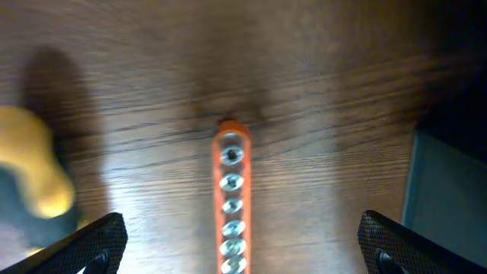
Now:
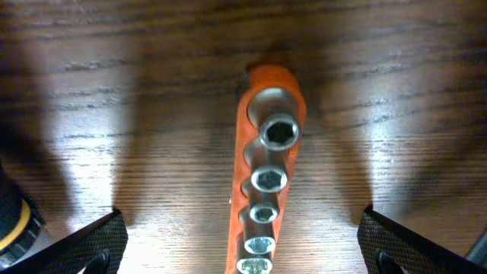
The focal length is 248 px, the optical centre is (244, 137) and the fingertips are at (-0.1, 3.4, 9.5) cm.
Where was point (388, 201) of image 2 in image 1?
[324, 201]
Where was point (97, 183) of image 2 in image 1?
[128, 200]
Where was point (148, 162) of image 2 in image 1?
[162, 183]
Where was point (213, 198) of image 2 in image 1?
[205, 206]
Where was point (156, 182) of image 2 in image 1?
[167, 197]
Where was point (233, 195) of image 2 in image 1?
[217, 200]
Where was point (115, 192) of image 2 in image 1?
[139, 207]
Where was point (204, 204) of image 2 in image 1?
[199, 212]
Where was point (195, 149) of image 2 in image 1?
[191, 172]
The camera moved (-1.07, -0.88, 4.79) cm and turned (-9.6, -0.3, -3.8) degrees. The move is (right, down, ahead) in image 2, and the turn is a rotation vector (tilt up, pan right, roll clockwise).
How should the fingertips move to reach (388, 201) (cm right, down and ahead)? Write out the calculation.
Same point in image 1: (324, 201)
Lens distortion: small
With the camera's turn undone = (324, 201) rotated by (9.6, 0.3, 3.8) degrees = (320, 163)
Disparity in x = 320 − 388 = -68 px
Pixels from centre = 320 − 244 = 76 px
Depth = (focal length × move right − pixels from centre × move ahead) ÷ disparity = (248 × (-1.07) − 76 × 4.79) ÷ (-68) = (-265.36 − 364.04) ÷ (-68) = -629.4 ÷ (-68) = 9.3 cm
Right of the camera = (x − centre x) × depth ÷ focal length = (388 − 244) × 9.3 ÷ 248 = 5.4 cm
Down from the camera = (y − centre y) × depth ÷ focal length = (201 − 137) × 9.3 ÷ 248 = 2.4 cm
From the fingertips = (right, down, depth) − fingertips = (5.4, 2.4, 9.3) − (-0.1, 3.4, 9.5) = (5.5, -1.0, -0.2) cm
Is that point where the fingertips would close? no
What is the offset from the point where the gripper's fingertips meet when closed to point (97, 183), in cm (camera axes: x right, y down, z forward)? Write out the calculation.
Same point in image 1: (128, 200)
Lens distortion: small
With the camera's turn undone = (128, 200) rotated by (9.6, 0.3, 3.8) degrees = (130, 150)
Disparity in x = 130 − 97 = 33 px
Pixels from centre = 130 − 244 = -114 px
Depth = (focal length × move right − pixels from centre × move ahead) ÷ disparity = (248 × (-1.07) − (-114) × 4.79) ÷ 33 = (-265.36 − (-546.06)) ÷ 33 = 280.7 ÷ 33 = 8.5 cm
Right of the camera = (x − centre x) × depth ÷ focal length = (97 − 244) × 8.5 ÷ 248 = -5.0 cm
Down from the camera = (y − centre y) × depth ÷ focal length = (183 − 137) × 8.5 ÷ 248 = 1.6 cm
From the fingertips = (right, down, depth) − fingertips = (-5.0, 1.6, 8.5) − (-0.1, 3.4, 9.5) = (-4.9, -1.8, -1.0) cm
Is that point where the fingertips would close? no
